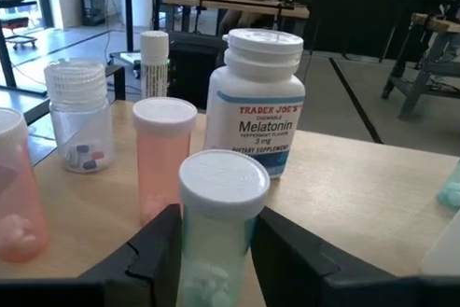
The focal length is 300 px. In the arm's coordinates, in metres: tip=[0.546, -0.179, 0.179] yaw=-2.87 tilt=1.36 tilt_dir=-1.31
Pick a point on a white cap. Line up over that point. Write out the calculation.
White cap: at (224, 176)
Spot straight below the gripper: (220, 216)
Error right in the picture: about -0.001 m
Error up in the picture: about -0.009 m, ignoring height (the point only appears above the landing spot because of the viewpoint)
Picture right, in the arm's axes = (cos(yaw), sin(yaw)) = (cos(-2.87), sin(-2.87)) = (-0.963, -0.268)
Picture up, in the arm's axes = (-sin(yaw), cos(yaw)) = (0.268, -0.963)
Move = error right * picture right + error up * picture up = -0.001 * (-0.963, -0.268) + (-0.009) * (0.268, -0.963) = (-0.001, 0.009) m
Goal = tip + move = (0.546, -0.179) + (-0.001, 0.009) = (0.545, -0.170) m
Distance to move = sqrt((-0.001)^2 + 0.009^2) = 0.009 m
Lined up before moving (within 0.02 m)? 0.009 < 0.02, so yes
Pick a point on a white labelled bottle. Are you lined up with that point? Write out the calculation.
White labelled bottle: at (258, 92)
Spot straight below the gripper: (220, 216)
Error right in the picture: about 0.023 m
Error up in the picture: about 0.067 m
Picture right, in the arm's axes = (cos(yaw), sin(yaw)) = (cos(-2.87), sin(-2.87)) = (-0.963, -0.268)
Picture up, in the arm's axes = (-sin(yaw), cos(yaw)) = (0.268, -0.963)
Move = error right * picture right + error up * picture up = 0.023 * (-0.963, -0.268) + 0.067 * (0.268, -0.963) = (-0.004, -0.071) m
Goal = tip + move = (0.546, -0.179) + (-0.004, -0.071) = (0.542, -0.250) m
Distance to move = sqrt((-0.004)^2 + (-0.071)^2) = 0.071 m
Lined up (within 0.02 m)? 0.071 >= 0.02, so no
